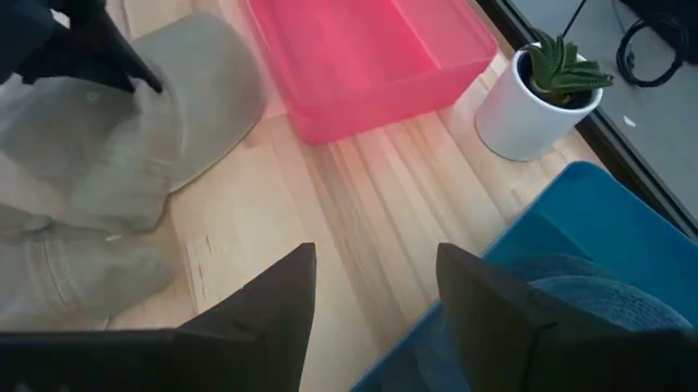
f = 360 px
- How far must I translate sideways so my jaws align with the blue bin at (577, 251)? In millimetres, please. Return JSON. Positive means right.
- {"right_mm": 184}
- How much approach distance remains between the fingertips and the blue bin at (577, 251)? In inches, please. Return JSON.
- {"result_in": 6.6}
